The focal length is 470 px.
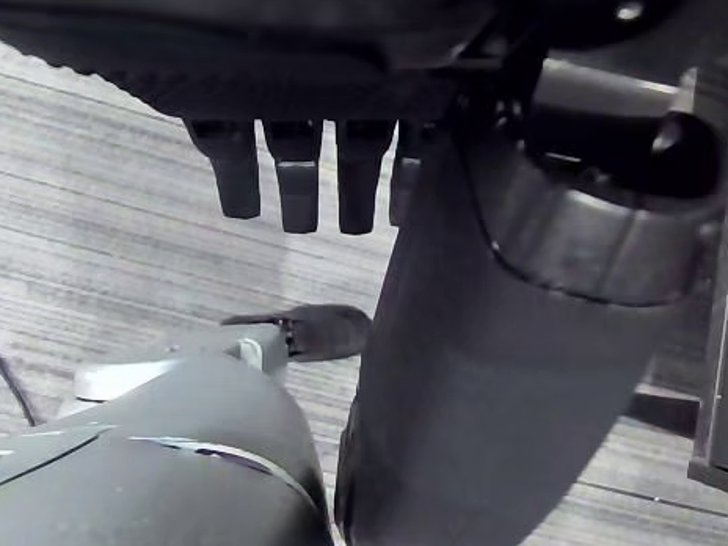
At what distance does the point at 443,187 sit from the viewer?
0.067 m

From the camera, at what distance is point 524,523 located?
0.305ft

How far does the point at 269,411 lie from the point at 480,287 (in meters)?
0.133

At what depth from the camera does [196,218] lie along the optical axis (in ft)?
1.975

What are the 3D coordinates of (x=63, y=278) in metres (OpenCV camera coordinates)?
(-0.367, 0.007, 0.580)

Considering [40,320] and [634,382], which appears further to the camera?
[40,320]

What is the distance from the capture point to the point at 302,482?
132 mm

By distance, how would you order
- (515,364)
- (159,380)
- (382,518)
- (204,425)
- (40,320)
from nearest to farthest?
(515,364) → (382,518) → (204,425) → (159,380) → (40,320)

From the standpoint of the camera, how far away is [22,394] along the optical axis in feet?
1.859

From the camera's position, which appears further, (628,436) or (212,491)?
(628,436)

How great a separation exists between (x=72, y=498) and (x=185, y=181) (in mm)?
564

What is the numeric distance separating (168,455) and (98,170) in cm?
58.2

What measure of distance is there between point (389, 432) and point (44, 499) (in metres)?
0.067

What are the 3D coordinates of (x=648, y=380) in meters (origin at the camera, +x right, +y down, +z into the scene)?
(0.390, 0.148, 0.648)

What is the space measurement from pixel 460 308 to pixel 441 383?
14 millimetres

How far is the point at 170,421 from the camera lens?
14.9 centimetres

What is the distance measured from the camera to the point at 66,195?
58.7 centimetres

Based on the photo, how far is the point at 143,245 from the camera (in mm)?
593

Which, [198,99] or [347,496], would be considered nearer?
[198,99]

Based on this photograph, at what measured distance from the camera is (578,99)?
0.055 m

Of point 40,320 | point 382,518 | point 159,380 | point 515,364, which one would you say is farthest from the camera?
point 40,320

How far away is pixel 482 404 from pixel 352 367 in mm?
532

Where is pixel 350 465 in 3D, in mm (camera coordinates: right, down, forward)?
(-3, 42, 105)
